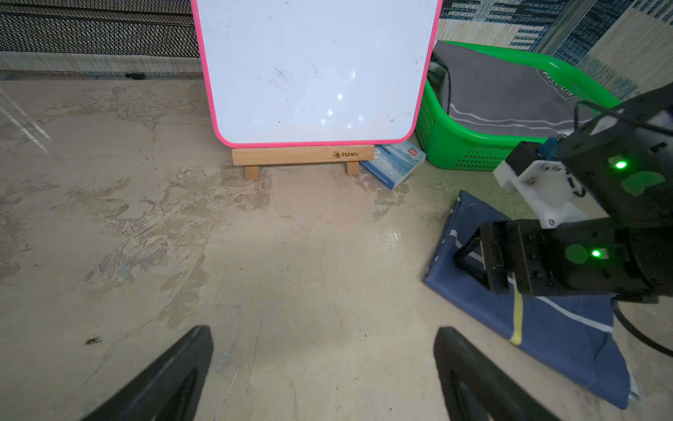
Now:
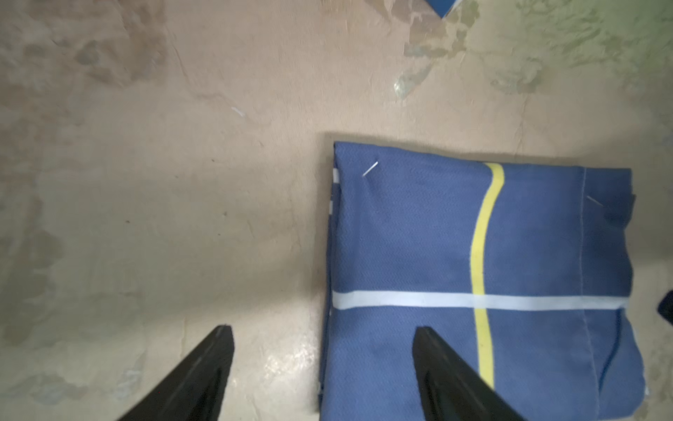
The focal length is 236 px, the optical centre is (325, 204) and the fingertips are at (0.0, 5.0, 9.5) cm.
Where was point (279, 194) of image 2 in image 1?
[314, 261]
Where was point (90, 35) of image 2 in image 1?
[241, 192]
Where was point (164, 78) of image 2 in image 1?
[267, 208]
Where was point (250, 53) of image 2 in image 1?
[305, 201]
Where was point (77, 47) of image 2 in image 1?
[235, 196]
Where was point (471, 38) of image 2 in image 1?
[406, 198]
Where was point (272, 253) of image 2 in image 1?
[310, 291]
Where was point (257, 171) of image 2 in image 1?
[304, 249]
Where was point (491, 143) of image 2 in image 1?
[423, 243]
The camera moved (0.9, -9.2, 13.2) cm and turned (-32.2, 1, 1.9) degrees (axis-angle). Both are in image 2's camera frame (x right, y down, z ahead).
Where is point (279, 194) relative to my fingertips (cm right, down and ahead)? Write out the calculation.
Same point in image 1: (314, 261)
Lens distortion: small, but non-square pixels can throw off triangulation
Depth: about 14.5 cm
Right of the camera = (x - centre x) * depth / focal length = (279 - 325) * 14.5 / 236 = -2.8 cm
Down from the camera = (y - centre y) * depth / focal length = (194 - 204) * 14.5 / 236 = -0.6 cm
From the fingertips = (right, down, depth) - fingertips = (-2.8, -0.6, 14.5) - (0.0, 5.0, 9.5) = (-2.8, -5.6, 5.0) cm
Would closing now pinch that exact spot? no
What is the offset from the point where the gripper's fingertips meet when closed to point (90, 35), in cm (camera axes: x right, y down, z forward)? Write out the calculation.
Same point in image 1: (241, 192)
Lens distortion: small
Corrected for the turn = (241, 192) rotated by (32.2, -1, -1.9) degrees = (214, 41)
Shift in x = 214 - 90 = 124 px
Pixels from centre = 214 - 325 = -111 px
Depth = (focal length * move right - pixels from centre * move ahead) / shift = (236 * 0.9 - (-111) * 13.2) / 124 = (212.4 - (-1465.2)) / 124 = 1677.6 / 124 = 13.5 cm
Right of the camera: about -13.5 cm
Down from the camera: about -9.1 cm
From the fingertips = (right, down, depth) - fingertips = (-13.5, -9.1, 13.5) - (0.0, 5.0, 9.5) = (-13.5, -14.1, 4.0) cm
Would closing now pinch that exact spot? no
